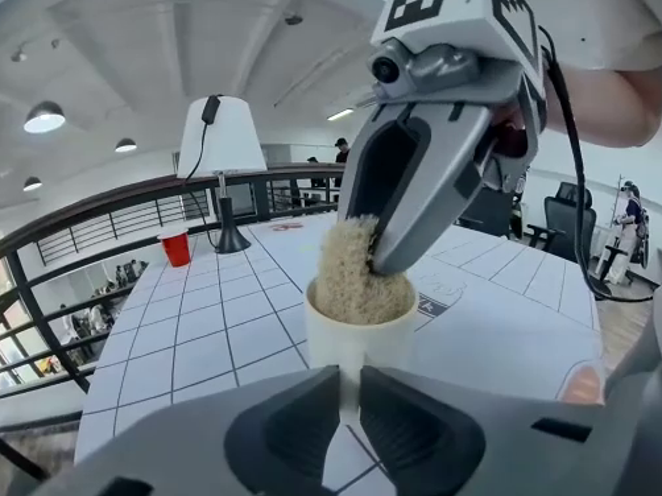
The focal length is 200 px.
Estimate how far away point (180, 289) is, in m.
0.302
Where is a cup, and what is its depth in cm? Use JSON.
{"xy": [344, 346], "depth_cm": 11.9}
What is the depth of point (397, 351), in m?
0.124
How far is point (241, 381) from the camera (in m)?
0.161
